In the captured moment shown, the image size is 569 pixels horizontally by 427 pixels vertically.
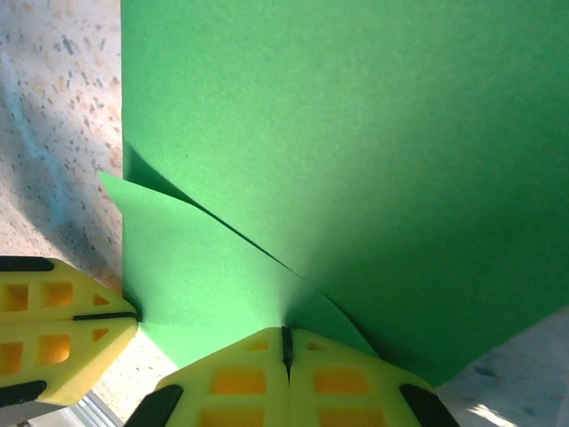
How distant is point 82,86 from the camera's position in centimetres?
10.1

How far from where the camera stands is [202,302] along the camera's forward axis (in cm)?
11.1

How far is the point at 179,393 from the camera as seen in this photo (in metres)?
0.06

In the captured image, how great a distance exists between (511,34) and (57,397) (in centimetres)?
15.3

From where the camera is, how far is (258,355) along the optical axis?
74 mm

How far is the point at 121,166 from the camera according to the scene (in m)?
0.11

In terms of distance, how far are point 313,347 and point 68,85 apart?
0.10 metres

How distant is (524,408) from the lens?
0.06 meters

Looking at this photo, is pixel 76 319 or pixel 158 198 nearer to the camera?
pixel 158 198

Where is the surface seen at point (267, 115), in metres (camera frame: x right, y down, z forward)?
(-0.004, -0.020, 0.069)

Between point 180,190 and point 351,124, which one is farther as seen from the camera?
point 180,190

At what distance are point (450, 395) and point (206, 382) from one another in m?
0.05

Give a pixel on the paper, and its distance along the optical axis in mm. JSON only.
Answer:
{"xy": [356, 133], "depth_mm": 60}

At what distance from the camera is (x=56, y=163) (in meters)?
0.13

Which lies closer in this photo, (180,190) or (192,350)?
(180,190)

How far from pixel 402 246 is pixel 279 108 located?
3.5 cm

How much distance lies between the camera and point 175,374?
0.07 m

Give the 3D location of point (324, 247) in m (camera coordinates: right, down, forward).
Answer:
(0.008, 0.006, 0.074)
